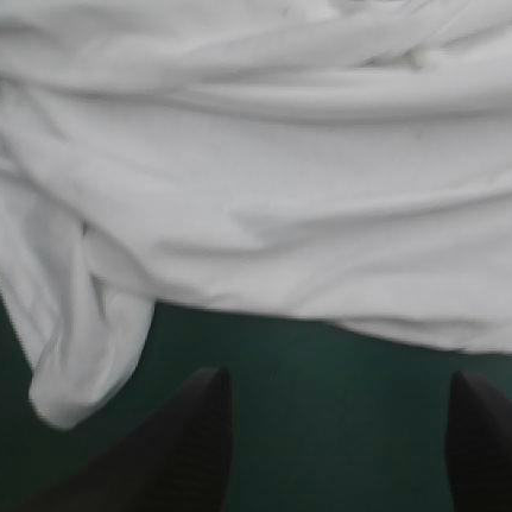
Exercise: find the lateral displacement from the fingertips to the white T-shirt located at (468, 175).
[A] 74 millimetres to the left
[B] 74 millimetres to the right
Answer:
B
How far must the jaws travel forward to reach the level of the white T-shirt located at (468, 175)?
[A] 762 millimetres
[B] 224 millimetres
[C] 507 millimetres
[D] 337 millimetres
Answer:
B
